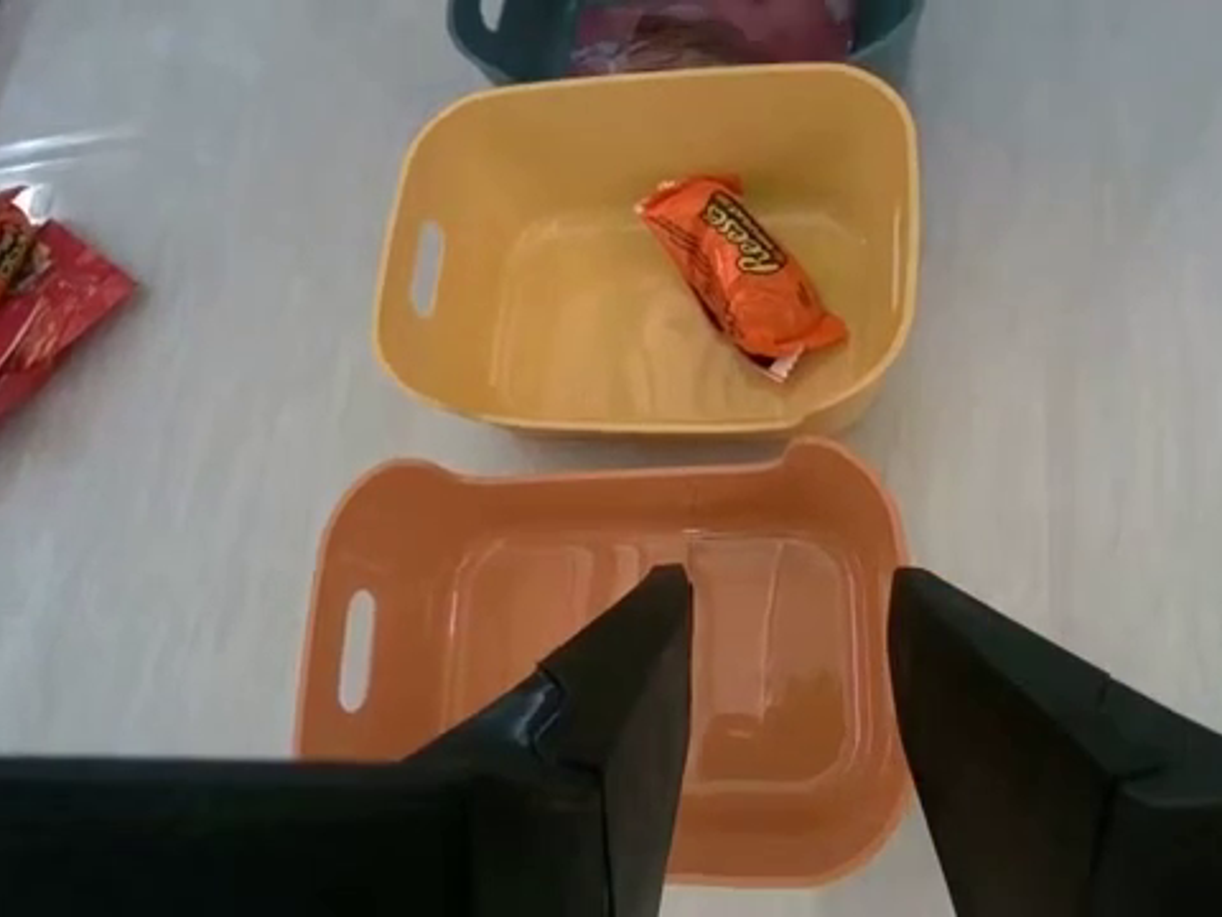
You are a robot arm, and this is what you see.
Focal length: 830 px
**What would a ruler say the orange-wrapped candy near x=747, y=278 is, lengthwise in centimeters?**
7.2cm

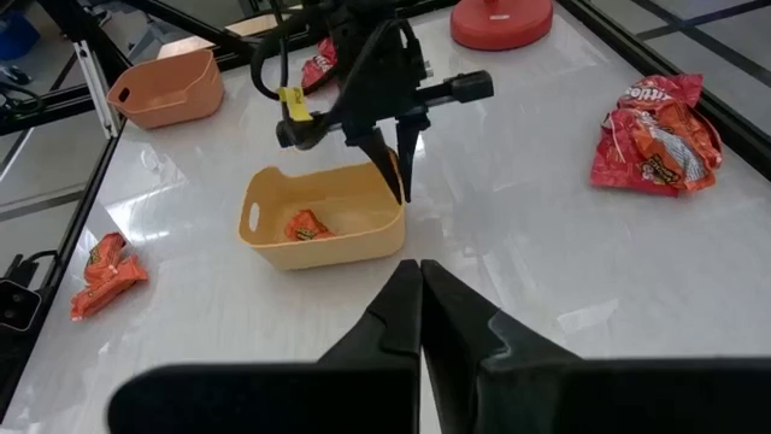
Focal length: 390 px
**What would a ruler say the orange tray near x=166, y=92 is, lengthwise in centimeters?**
16.6cm

